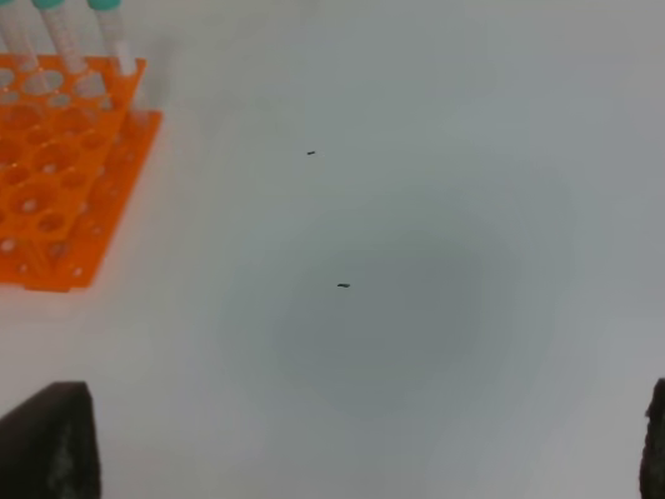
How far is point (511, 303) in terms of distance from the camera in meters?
0.450

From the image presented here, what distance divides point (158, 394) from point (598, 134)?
13.86 inches

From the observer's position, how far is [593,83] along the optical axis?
58.1 centimetres

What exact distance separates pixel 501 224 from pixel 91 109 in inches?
11.22

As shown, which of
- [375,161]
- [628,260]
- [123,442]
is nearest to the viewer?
[123,442]

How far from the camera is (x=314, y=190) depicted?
524mm

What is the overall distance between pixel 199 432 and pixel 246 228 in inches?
5.83

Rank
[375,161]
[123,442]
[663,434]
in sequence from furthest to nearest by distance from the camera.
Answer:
[375,161] > [123,442] > [663,434]

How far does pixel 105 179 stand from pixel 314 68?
201 mm

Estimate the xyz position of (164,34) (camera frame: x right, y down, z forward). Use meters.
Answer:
(-0.147, -0.188, 0.662)

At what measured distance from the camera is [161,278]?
480 millimetres

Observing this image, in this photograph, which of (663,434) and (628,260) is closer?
(663,434)

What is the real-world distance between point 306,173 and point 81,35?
27.8 cm

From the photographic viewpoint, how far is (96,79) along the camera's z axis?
0.536m

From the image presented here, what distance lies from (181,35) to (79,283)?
27.7cm

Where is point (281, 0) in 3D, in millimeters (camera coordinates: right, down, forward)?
(-46, -226, 687)

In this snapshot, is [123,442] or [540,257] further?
[540,257]

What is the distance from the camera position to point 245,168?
1.782 ft

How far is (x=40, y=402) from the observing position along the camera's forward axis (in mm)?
107

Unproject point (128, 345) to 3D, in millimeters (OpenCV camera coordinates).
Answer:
(-120, 57, 448)

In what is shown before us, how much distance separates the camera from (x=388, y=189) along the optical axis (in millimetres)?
520

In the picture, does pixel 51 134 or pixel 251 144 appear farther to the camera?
pixel 251 144

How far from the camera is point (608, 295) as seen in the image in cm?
44.9
